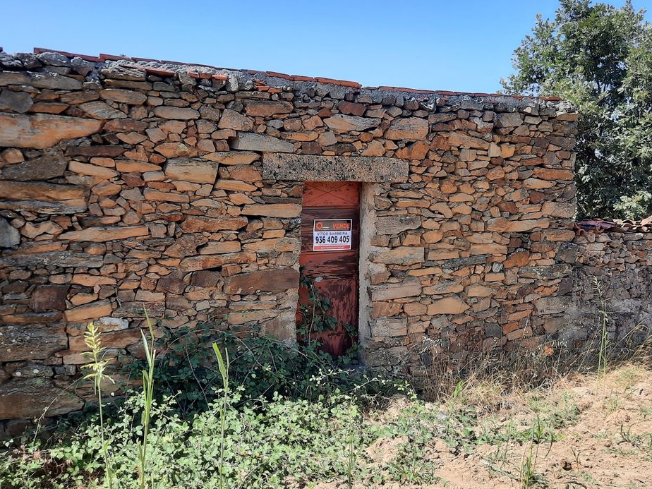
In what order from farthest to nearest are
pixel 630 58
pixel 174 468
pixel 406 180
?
pixel 630 58 → pixel 406 180 → pixel 174 468

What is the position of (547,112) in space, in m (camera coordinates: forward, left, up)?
(5.53, -2.49, 1.48)

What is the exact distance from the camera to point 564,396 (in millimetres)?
4799

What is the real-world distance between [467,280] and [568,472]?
2324 mm

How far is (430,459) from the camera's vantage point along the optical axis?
371 centimetres

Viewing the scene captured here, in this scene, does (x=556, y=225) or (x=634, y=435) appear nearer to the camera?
(x=634, y=435)

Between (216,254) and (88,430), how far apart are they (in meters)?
1.70

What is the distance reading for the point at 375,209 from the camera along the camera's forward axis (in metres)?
5.04

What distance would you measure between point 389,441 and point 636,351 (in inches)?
144

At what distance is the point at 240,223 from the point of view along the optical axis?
4.59 meters

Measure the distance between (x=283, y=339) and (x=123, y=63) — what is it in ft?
9.08

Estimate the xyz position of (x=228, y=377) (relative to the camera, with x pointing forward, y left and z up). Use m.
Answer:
(4.44, 0.85, -1.17)

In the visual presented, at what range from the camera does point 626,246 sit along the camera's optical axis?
19.9ft

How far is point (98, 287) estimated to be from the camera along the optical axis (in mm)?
4168

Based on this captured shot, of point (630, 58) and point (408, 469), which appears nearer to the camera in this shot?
point (408, 469)

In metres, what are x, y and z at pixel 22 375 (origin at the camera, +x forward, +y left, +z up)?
(3.98, 2.37, -1.03)

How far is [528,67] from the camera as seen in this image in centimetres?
1047

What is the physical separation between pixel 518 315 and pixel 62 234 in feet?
15.5

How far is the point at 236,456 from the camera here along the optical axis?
349 centimetres

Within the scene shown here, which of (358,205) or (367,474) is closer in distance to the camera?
(367,474)

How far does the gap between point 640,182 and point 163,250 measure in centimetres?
849

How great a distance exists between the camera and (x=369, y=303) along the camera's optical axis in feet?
16.9

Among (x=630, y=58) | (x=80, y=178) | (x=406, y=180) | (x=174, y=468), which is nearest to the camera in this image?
(x=174, y=468)
